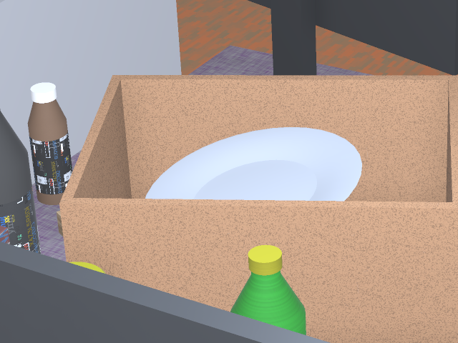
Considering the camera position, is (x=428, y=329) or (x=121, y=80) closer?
(x=428, y=329)

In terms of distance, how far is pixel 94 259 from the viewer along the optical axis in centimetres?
155.0

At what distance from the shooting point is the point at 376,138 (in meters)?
1.77

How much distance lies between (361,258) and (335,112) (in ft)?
0.96

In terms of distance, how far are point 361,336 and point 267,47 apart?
2344 mm

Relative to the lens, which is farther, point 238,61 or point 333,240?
point 238,61

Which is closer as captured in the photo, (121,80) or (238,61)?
(121,80)

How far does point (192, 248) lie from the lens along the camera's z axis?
1.53 meters

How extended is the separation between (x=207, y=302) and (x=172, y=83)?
316 millimetres

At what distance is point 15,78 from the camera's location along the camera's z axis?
6.561ft

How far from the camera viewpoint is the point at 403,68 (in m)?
3.71

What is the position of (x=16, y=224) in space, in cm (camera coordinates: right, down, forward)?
(-22.0, 5.5, 158.5)

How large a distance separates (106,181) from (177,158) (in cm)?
14.0

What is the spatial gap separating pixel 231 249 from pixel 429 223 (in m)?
0.20

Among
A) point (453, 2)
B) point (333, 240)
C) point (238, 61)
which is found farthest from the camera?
point (238, 61)

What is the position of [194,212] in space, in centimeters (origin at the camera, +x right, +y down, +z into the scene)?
(-3.4, 4.1, 151.0)

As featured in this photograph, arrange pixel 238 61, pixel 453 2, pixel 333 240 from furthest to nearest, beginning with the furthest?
pixel 238 61 > pixel 453 2 > pixel 333 240

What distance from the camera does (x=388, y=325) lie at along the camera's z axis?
61.02 inches

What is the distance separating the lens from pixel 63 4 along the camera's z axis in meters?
2.05

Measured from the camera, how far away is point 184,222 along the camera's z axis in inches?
59.74

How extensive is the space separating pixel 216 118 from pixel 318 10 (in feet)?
0.78

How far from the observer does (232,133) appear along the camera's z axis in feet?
5.87

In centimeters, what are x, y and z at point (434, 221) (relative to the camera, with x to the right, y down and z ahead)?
(20.0, 4.8, 148.5)
